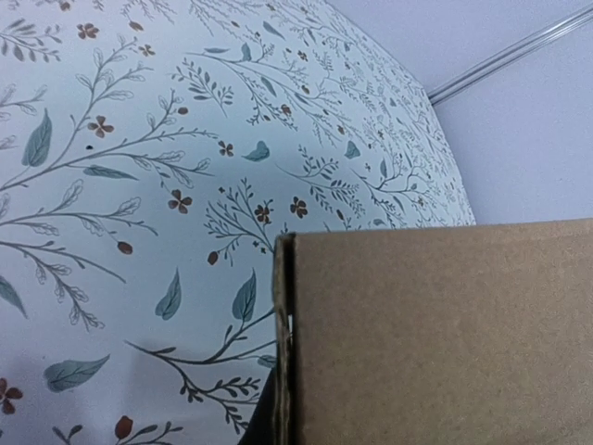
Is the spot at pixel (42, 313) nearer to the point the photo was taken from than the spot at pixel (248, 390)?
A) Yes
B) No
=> A
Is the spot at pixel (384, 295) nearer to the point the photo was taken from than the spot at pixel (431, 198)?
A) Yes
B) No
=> A
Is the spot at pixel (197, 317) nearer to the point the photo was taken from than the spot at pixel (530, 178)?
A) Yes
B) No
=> A
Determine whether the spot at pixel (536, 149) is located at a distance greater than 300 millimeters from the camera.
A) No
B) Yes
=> B
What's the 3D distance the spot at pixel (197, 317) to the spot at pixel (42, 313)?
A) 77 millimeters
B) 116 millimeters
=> A
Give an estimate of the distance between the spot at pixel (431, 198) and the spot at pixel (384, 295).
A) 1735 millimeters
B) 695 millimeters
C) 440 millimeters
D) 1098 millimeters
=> C
